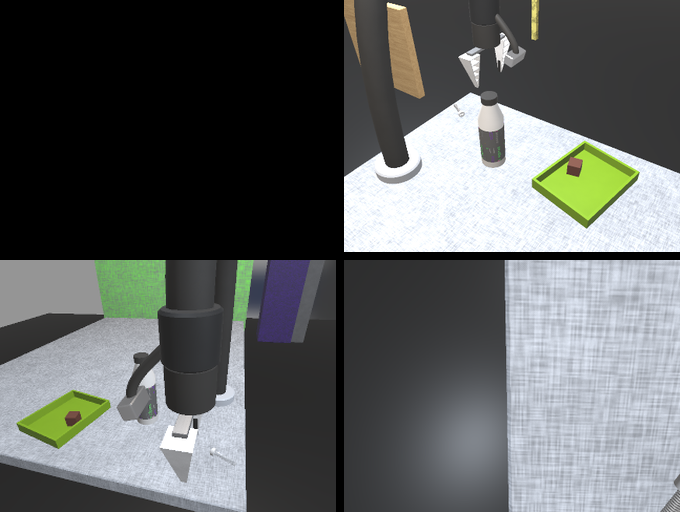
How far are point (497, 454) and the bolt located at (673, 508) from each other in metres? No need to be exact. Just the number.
0.95

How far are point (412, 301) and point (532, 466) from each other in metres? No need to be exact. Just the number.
0.88

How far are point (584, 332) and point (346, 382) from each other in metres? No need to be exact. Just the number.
1.07

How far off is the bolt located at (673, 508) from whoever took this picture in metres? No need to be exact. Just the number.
0.15

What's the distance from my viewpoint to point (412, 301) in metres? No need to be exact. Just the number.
0.93

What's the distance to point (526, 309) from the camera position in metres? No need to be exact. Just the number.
0.13

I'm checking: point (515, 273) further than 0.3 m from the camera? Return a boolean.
False

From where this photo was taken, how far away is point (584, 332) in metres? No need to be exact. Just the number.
0.14

